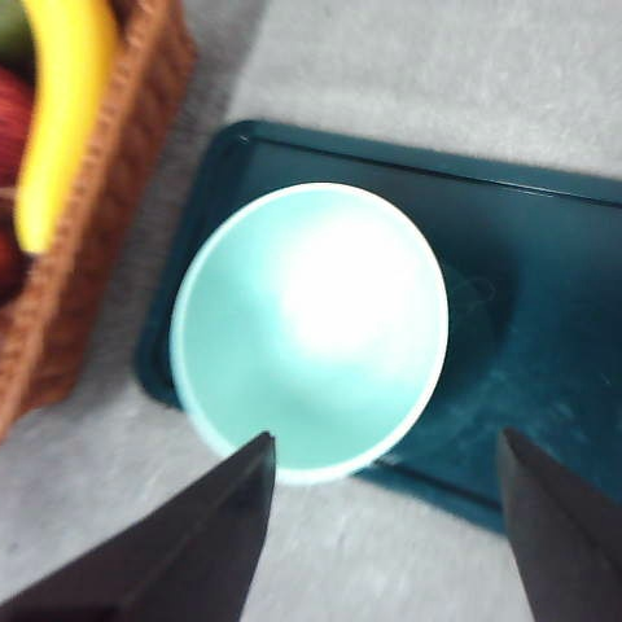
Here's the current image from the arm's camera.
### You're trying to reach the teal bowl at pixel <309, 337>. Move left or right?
left

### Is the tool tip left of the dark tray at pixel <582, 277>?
yes

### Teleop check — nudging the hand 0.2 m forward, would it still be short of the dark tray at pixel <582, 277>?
no

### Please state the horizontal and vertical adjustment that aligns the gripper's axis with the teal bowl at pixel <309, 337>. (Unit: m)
left: 0.038, down: 0.048

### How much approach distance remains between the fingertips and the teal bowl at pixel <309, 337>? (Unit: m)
0.167

